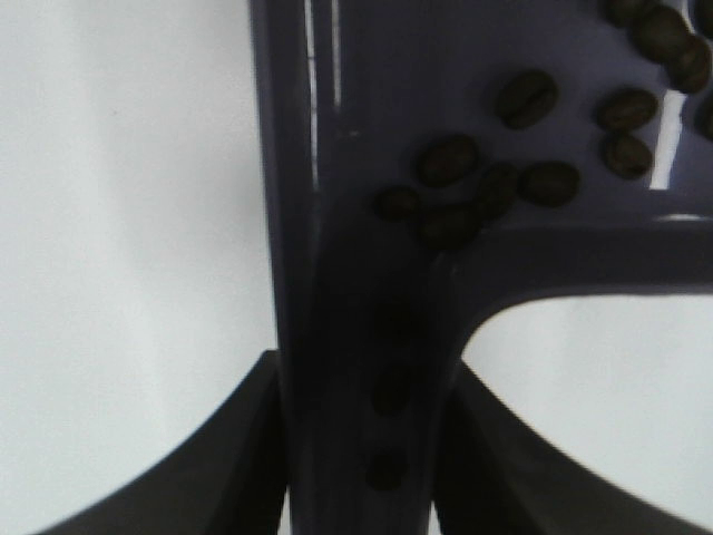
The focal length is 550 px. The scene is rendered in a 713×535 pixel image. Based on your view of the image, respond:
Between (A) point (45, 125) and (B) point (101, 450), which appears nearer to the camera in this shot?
(A) point (45, 125)

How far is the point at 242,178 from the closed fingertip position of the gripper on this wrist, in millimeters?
92

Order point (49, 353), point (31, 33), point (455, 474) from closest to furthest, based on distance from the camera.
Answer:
point (455, 474)
point (31, 33)
point (49, 353)

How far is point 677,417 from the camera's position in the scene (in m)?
0.23

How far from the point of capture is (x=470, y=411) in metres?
0.09

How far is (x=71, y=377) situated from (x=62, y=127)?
0.09 meters

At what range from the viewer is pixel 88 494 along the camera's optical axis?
0.22 m

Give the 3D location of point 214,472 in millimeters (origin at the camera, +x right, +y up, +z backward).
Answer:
(-18, -30, -73)

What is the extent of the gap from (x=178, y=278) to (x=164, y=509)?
0.14 m

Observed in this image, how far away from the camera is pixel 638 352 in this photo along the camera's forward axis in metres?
0.22

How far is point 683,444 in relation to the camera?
0.771ft

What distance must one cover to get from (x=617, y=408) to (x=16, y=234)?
0.23m

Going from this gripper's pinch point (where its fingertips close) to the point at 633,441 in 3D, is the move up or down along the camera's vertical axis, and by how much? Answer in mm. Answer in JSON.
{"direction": "down", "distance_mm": 52}

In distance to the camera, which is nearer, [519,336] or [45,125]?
[45,125]

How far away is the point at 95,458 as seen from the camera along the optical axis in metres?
0.21

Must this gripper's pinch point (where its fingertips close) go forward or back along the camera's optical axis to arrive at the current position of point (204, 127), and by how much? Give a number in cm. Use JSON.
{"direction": "forward", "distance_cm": 5.8}

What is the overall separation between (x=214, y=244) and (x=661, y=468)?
21.0cm

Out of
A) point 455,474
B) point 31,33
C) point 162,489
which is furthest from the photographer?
point 31,33

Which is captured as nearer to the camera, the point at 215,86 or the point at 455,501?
the point at 455,501

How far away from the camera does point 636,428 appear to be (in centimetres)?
23.1

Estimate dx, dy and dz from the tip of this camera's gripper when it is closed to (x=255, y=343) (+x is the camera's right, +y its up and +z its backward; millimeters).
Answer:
(-37, -6, -85)

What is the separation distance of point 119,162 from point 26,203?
1.34 inches

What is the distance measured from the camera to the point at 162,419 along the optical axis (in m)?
0.21

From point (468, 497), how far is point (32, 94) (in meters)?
0.17

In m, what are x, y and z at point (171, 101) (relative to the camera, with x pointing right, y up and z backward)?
(-0.058, 0.045, -0.176)

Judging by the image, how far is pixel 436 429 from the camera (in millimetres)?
107

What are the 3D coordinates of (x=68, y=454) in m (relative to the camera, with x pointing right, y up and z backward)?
(-0.110, -0.081, -0.214)
